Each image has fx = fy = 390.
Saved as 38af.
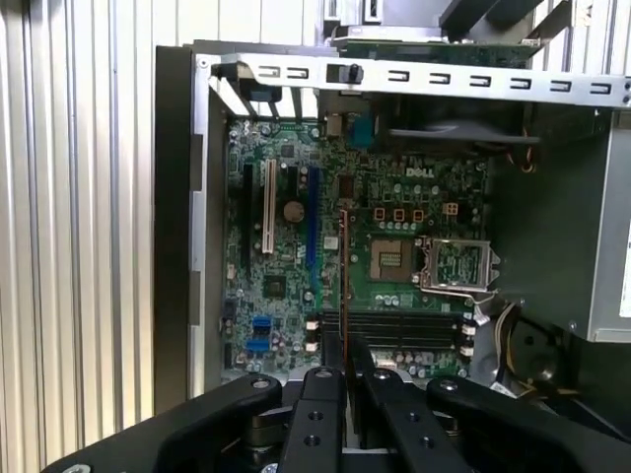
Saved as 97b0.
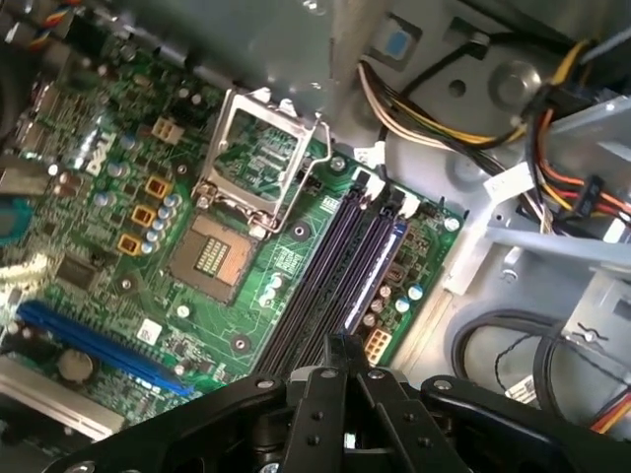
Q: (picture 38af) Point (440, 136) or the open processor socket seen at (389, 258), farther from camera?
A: open processor socket seen at (389, 258)
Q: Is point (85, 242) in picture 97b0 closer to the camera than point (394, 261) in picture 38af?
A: yes
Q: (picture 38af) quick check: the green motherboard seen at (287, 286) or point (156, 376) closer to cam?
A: point (156, 376)
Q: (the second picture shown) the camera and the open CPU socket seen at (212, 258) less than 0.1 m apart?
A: no
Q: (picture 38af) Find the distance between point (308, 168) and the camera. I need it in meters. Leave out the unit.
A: 0.364
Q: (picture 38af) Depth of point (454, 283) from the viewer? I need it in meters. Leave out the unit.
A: 0.366
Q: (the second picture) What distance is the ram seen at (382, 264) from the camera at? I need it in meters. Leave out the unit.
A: 0.201
